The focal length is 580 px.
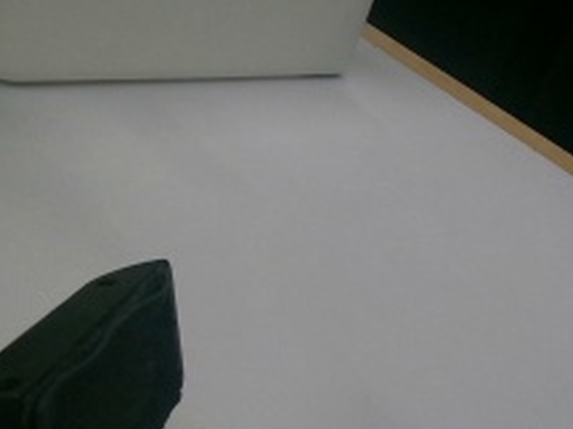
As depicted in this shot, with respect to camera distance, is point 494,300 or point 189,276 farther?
point 494,300

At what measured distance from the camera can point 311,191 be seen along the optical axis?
33.1 cm

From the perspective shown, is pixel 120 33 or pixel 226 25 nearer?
pixel 120 33

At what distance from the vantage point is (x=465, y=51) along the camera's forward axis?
1.561m

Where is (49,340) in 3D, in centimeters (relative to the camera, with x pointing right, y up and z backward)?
(-2.8, -1.5, -7.4)

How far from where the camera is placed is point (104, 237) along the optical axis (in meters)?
0.265

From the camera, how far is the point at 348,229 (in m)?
0.311

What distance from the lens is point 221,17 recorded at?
0.383 metres

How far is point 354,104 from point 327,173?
11.5 centimetres

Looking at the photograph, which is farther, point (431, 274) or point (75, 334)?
point (431, 274)

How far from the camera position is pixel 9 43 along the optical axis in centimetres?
33.3

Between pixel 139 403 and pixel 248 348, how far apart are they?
15.0cm

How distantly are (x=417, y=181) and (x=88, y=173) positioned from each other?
194 mm

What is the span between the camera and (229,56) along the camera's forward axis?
406mm

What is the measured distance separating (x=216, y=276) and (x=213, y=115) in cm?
14.7

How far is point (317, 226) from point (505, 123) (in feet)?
1.088

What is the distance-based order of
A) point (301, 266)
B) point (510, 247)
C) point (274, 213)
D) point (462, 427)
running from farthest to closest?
point (510, 247)
point (274, 213)
point (301, 266)
point (462, 427)

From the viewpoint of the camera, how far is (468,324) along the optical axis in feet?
0.882

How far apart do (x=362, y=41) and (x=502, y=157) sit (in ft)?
0.681

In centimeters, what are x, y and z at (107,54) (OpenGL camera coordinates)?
(-10.1, 9.3, -36.1)

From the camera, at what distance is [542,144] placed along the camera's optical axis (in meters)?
0.539

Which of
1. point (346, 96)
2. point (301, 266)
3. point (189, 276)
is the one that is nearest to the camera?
point (189, 276)

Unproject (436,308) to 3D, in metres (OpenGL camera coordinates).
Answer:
(0.073, -0.046, -0.274)
